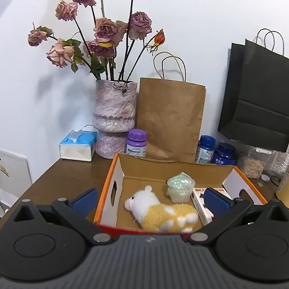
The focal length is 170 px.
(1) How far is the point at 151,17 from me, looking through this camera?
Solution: 44.0 centimeters
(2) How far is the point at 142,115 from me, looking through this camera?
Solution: 51.9 centimeters
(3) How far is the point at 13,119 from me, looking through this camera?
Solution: 63.0 centimeters
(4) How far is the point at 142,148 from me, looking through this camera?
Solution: 48.3 centimeters
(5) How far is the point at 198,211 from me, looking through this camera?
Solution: 32.5 centimeters
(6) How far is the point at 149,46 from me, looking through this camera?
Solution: 29.9 centimeters
